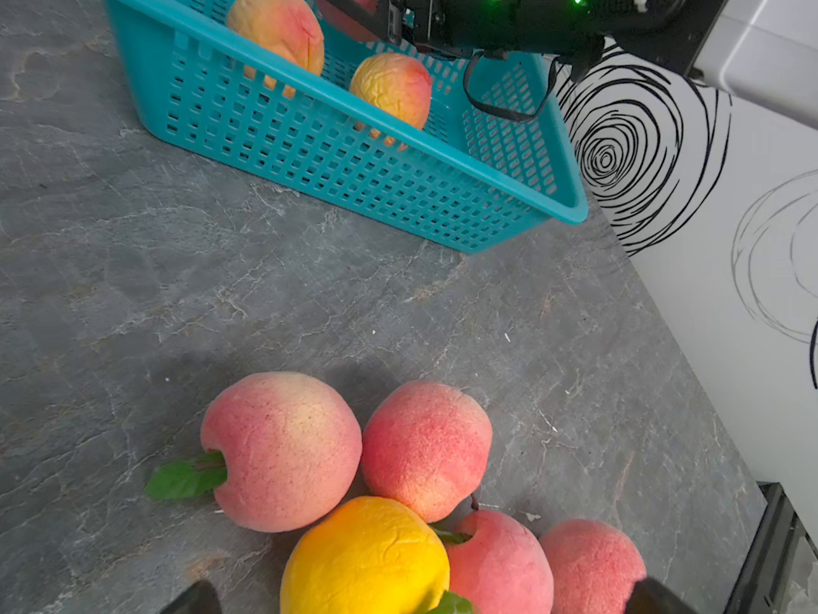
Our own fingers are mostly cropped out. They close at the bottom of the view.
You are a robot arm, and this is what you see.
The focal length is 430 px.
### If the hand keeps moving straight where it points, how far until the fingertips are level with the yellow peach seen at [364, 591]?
5.6 centimeters

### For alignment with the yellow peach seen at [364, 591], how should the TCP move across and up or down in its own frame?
left: 2.4 centimeters, down: 7.5 centimeters

